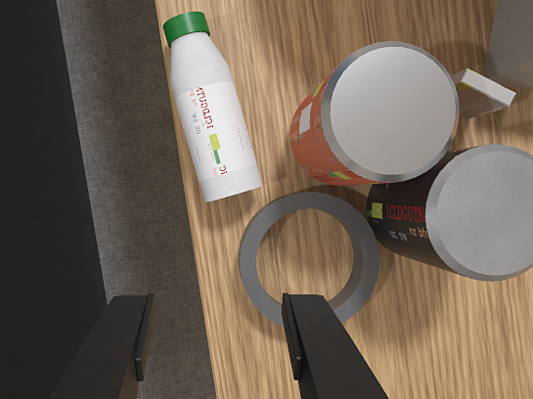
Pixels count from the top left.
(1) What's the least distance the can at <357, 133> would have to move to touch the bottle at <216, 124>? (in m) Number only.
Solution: 0.029
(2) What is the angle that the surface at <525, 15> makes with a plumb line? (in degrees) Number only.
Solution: 0
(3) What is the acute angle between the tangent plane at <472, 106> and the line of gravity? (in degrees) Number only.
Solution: 0
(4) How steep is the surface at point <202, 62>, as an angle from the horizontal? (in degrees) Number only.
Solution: 20
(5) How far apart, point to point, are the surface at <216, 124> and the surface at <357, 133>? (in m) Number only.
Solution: 0.100
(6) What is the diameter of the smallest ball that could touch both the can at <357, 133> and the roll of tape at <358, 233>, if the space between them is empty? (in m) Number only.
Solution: 0.008
